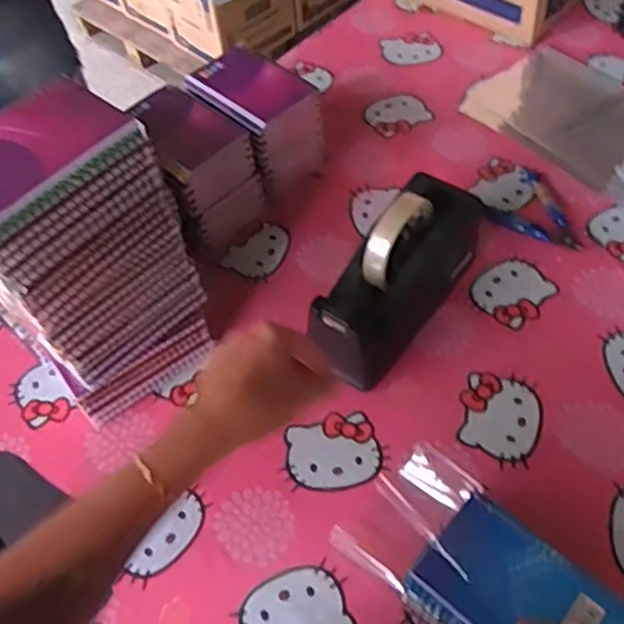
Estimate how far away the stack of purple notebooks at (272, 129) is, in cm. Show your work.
Opposite edges: (225, 53), (315, 172)
Actual size ~ 17.4 cm
Size in the image = sqrt((315 - 225)**2 + (172 - 53)**2) = 149 px
Focal length ~ 690 px
Depth = focal length * actual size / size in the image = 690 * 17.4 / 149 = 80.6 cm
